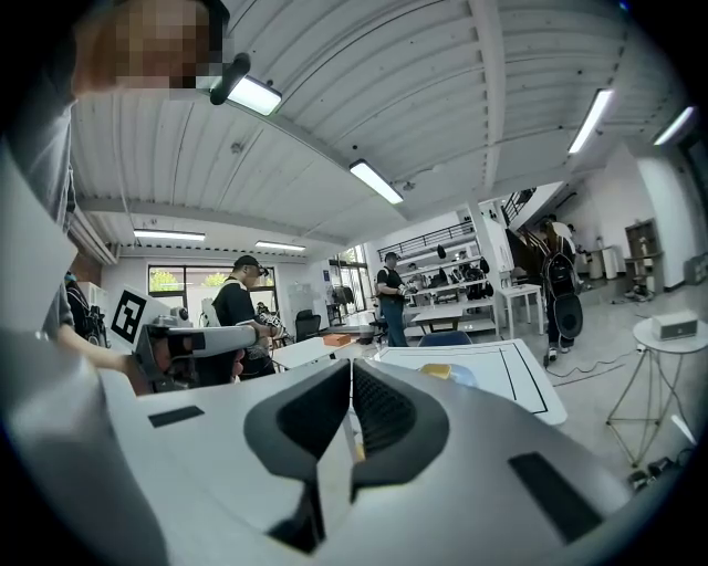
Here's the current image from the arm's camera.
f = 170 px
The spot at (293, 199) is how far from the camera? ~2.528m.
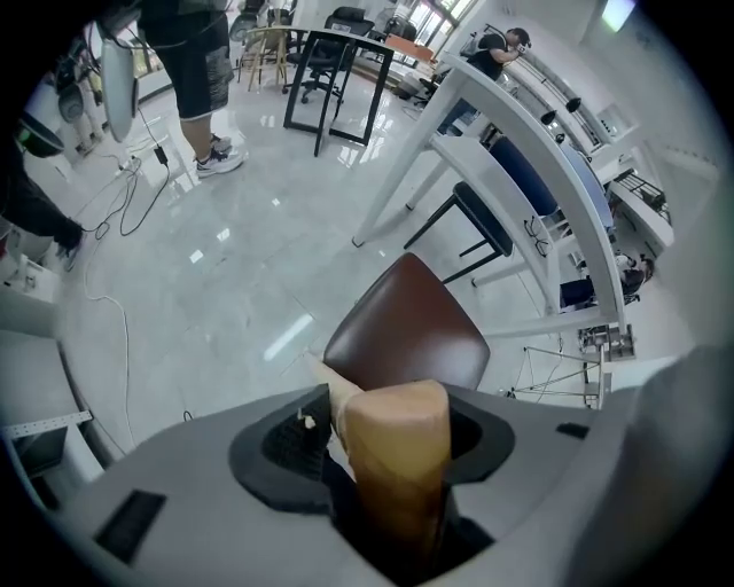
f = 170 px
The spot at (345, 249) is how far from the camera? ~0.828m.
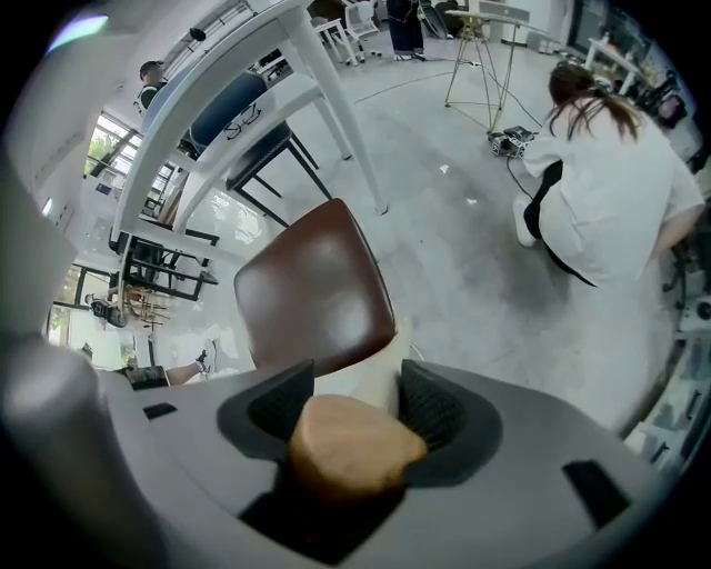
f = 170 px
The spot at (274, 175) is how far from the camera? ~1.131m.
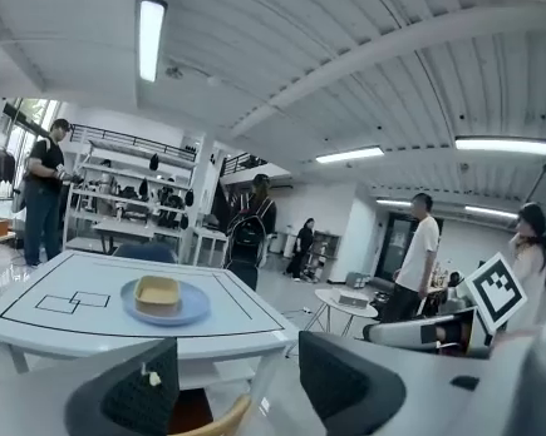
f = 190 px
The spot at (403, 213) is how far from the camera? ~5.292m.
